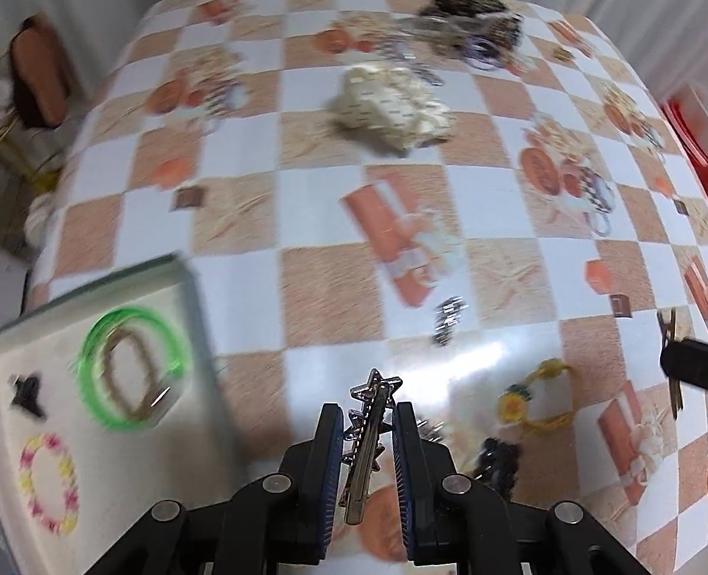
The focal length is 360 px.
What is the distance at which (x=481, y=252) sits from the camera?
0.824 feet

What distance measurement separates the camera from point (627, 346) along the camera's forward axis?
0.235 meters

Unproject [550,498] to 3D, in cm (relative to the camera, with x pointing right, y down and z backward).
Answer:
(13.5, 14.3, -19.3)

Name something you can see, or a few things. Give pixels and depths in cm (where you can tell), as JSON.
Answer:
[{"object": "brown bracelet", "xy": [131, 369]}, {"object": "cream scrunchie", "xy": [391, 106], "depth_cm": 23.7}, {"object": "pink-and-yellow bead bracelet", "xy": [49, 481]}, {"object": "yellow hair tie", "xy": [539, 399]}, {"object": "white tray", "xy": [4, 354]}, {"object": "silver star-tipped hair clip", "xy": [369, 437], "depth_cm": 12.0}]

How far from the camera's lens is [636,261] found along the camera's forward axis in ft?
0.866

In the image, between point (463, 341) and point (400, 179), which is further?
point (400, 179)

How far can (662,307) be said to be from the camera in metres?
0.251

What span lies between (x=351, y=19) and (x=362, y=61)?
0.098 m

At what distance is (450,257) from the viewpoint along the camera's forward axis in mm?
248

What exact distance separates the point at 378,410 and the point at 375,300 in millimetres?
116

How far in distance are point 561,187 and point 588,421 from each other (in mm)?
200

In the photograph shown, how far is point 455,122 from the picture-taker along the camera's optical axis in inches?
11.62

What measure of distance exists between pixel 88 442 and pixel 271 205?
8.21 inches

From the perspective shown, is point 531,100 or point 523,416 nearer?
point 523,416

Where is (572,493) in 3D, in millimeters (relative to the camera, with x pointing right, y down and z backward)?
(156, 143, -195)

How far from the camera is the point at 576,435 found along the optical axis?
21.0 centimetres

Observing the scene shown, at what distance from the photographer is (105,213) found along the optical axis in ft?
0.783

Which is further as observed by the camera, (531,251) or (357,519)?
(531,251)
